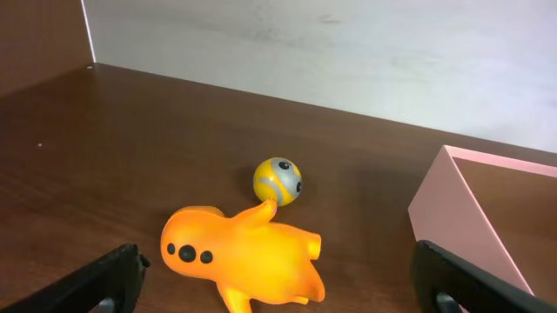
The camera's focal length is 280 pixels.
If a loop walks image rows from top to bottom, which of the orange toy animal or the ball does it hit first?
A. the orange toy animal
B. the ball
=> B. the ball
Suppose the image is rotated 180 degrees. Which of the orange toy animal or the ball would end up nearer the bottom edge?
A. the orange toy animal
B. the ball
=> B. the ball
